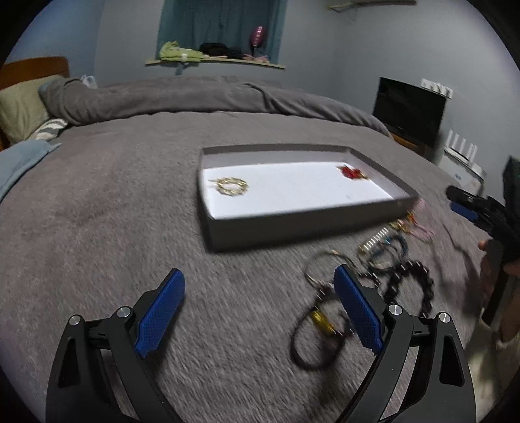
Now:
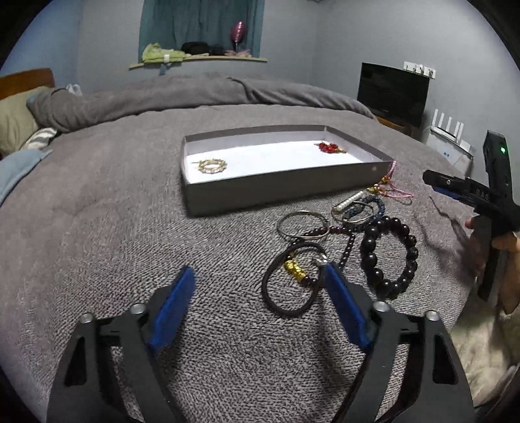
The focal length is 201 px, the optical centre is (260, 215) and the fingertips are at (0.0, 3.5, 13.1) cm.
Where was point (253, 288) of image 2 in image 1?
[281, 343]
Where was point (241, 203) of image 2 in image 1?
[267, 239]
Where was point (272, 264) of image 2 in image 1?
[300, 315]
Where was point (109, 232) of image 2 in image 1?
[117, 260]
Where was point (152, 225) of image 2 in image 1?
[167, 259]
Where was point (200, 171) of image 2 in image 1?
[218, 192]
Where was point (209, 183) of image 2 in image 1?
[235, 220]
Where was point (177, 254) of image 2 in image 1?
[199, 301]
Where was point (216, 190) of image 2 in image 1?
[241, 225]
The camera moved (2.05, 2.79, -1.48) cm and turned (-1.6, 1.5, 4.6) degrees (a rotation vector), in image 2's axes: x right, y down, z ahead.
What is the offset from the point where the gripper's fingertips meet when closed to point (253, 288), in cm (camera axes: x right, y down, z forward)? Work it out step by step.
Same point in image 1: (281, 343)
Lens distortion: too large to triangulate
Depth ≈ 12.2 cm
Right of the camera ≈ -0.4 cm
Down from the camera ≈ 4.7 cm
From the fingertips = (right, down, depth) - fingertips = (-0.4, 4.7, 12.2) - (0.0, 3.5, 13.1) = (-0.4, 1.2, -0.9) cm
Between the fingers? yes
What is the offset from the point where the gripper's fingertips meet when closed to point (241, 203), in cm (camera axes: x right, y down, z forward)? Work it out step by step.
Same point in image 1: (267, 239)
Lens distortion: small
With the camera's turn undone = (267, 239) rotated by (1.6, -1.5, -4.6) degrees = (263, 233)
Disparity in y = 233 - 203 = 30 px
Pixels from centre = 233 - 215 = 18 px
Depth = (focal length × move down - pixels from centre × move ahead) / disparity = (201 × 2.79 - 18 × (-1.48)) / 30 = (560.79 - (-26.64)) / 30 = 587.43 / 30 = 19.6 cm
Right of the camera = (x - centre x) × depth / focal length = (241 - 260) × 19.6 / 201 = -1.9 cm
Down from the camera = (y - centre y) × depth / focal length = (203 - 215) × 19.6 / 201 = -1.2 cm
From the fingertips = (right, down, depth) - fingertips = (-1.9, -1.2, 19.6) - (0.0, 3.5, 13.1) = (-1.9, -4.7, 6.5) cm
Between the fingers? no
